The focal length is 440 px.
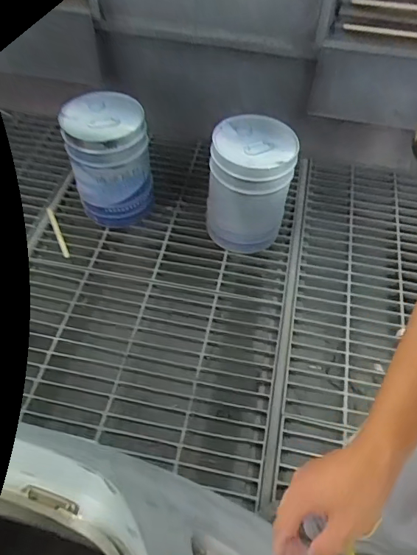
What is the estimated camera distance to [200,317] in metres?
1.408

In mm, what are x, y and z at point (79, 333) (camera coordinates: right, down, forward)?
(-396, 170, 1354)

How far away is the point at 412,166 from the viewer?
1767mm

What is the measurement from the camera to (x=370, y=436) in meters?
0.415

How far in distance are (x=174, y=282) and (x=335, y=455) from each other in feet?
3.599

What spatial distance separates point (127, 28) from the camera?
5.056 feet

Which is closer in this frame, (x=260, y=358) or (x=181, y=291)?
(x=260, y=358)

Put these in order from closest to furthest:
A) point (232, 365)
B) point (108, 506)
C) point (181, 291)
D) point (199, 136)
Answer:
point (108, 506) < point (232, 365) < point (181, 291) < point (199, 136)

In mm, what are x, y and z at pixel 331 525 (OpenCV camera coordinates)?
(112, 226, 402)

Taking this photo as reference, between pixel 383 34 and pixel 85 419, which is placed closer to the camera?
pixel 85 419

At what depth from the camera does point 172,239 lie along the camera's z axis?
1585mm

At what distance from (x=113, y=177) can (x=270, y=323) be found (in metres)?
0.682

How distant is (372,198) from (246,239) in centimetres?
60.3

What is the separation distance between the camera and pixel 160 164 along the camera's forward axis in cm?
180.3

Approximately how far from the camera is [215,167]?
1341mm

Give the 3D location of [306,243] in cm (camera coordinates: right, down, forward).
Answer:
(35.4, -12.4, 160.2)

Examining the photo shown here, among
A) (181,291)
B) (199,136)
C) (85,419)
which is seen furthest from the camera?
(199,136)

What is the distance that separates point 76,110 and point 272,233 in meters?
0.753

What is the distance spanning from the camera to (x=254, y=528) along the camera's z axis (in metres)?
0.574

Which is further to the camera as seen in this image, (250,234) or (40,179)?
(40,179)

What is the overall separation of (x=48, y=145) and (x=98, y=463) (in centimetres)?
153.8

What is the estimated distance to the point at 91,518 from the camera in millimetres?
530

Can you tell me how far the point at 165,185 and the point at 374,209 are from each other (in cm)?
82.5
